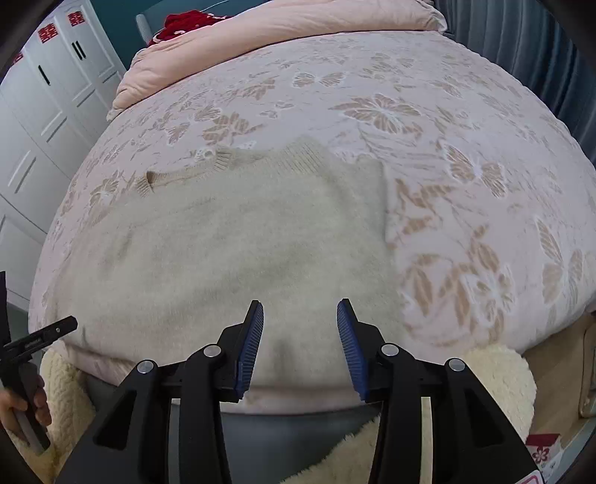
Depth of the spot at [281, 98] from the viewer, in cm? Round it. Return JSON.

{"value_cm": 38}

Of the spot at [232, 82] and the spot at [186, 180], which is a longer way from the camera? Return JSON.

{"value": "spot at [232, 82]"}

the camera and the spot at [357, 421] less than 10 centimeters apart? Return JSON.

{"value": false}

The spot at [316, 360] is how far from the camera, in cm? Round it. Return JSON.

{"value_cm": 15}

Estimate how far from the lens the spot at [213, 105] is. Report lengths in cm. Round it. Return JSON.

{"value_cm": 43}

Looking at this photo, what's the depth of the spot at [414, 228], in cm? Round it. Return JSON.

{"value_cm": 21}

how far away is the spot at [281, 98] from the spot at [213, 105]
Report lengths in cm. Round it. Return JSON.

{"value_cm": 18}

